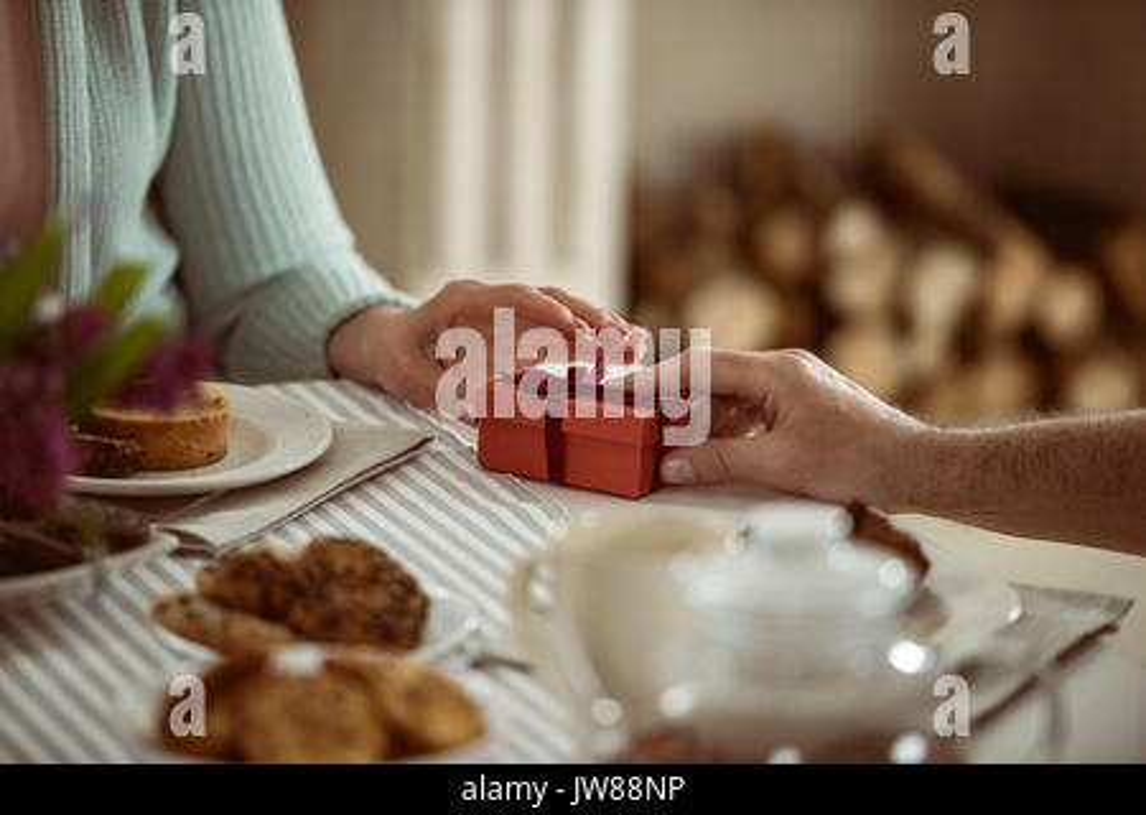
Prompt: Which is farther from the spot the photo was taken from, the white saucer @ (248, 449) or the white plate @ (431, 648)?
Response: white saucer

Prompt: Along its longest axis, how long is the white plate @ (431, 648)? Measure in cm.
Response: 13.4

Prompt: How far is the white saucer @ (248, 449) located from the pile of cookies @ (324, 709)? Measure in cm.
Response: 39.6

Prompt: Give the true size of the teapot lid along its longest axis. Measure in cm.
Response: 8.1

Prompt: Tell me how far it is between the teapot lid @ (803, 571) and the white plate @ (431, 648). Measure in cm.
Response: 18.1

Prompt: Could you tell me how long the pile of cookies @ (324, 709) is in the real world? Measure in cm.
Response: 12.2

